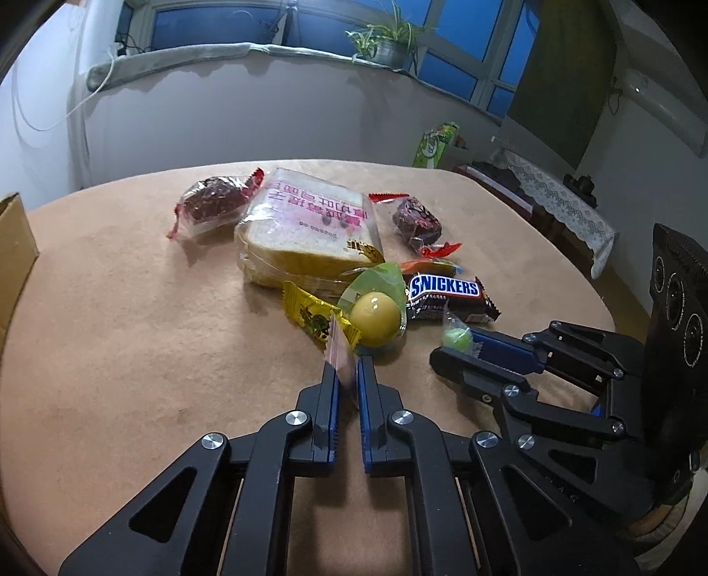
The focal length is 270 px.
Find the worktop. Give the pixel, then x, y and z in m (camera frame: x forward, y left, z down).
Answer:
(133, 337), at (0.110, 0.115, 0.023)

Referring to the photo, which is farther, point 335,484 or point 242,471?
point 335,484

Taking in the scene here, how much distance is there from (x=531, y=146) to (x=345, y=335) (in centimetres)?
153.3

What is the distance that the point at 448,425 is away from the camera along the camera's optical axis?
0.398 feet

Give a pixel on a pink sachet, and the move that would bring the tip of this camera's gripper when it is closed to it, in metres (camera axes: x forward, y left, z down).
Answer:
[339,348], offset (-0.010, 0.004, -0.011)

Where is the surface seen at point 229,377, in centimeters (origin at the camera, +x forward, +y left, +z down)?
(11.4, 5.5, 3.8)

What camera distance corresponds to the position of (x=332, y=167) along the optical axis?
0.327m

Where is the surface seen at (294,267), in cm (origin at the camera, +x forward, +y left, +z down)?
(14.5, 2.9, -1.5)

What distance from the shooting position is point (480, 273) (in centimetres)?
23.1

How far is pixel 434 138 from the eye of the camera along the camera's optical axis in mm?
807

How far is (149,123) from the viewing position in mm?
424

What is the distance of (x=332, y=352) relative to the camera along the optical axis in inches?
4.66

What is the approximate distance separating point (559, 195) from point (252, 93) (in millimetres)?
1195

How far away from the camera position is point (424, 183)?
37.0 cm

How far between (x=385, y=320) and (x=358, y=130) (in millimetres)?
790

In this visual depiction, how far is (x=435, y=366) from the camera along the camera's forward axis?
0.137 meters

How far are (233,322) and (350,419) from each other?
0.256ft

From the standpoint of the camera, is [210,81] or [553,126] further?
[553,126]

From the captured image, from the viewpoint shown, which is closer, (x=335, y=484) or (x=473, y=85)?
(x=335, y=484)
